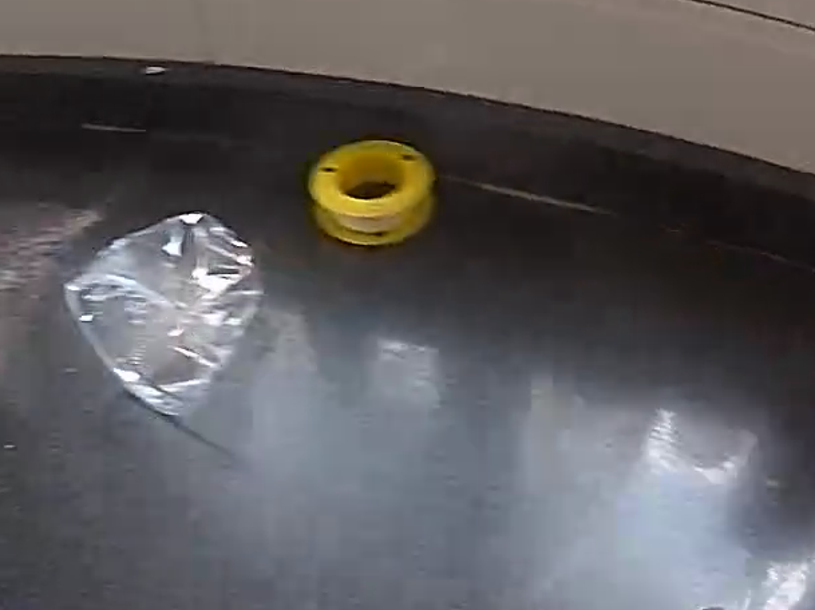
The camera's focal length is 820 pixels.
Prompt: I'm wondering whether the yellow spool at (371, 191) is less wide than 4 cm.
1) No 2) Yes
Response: 1)

